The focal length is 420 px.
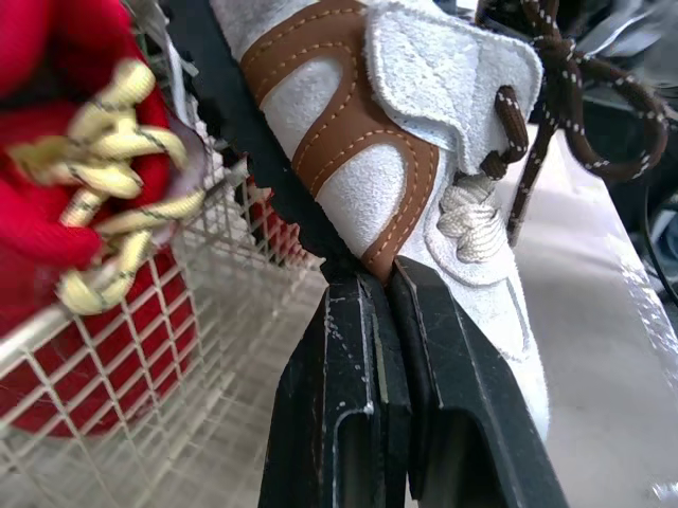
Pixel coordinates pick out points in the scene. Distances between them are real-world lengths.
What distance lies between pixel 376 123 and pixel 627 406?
262 millimetres

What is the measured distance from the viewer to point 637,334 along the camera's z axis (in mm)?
301

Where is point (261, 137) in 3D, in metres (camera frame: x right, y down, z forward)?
(-0.018, -0.026, 0.096)

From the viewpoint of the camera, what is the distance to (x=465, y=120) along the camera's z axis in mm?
96

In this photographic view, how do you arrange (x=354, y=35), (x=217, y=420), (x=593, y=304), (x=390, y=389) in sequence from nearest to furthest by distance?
(x=390, y=389)
(x=354, y=35)
(x=217, y=420)
(x=593, y=304)

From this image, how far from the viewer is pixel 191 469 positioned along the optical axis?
0.198 metres

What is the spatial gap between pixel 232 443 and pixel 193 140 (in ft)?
0.534

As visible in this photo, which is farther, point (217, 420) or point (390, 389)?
point (217, 420)

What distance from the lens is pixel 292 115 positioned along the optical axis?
8.9 cm

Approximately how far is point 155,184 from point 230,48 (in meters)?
0.037

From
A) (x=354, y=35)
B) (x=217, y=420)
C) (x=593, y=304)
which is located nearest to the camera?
(x=354, y=35)

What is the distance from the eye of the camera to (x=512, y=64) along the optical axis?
3.77 inches

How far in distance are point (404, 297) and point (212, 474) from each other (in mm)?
170

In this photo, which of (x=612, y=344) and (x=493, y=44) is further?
(x=612, y=344)

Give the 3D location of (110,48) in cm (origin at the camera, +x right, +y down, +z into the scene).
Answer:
(-5.1, -4.4, 9.2)

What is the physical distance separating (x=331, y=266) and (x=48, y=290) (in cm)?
6.2

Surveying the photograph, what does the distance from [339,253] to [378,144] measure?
0.026 metres

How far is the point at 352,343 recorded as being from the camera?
0.064m

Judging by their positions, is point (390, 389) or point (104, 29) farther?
point (104, 29)

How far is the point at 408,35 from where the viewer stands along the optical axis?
85 millimetres

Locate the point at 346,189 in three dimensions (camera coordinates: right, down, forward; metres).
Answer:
(0.001, -0.012, 0.088)

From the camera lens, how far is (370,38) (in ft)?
0.273

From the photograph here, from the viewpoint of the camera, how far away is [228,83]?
0.094 m
